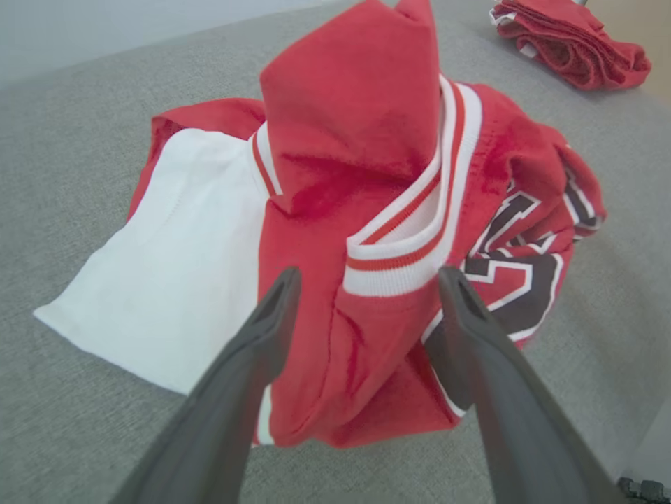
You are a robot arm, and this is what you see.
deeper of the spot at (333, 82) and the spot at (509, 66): the spot at (509, 66)
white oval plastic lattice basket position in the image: can't see any white oval plastic lattice basket
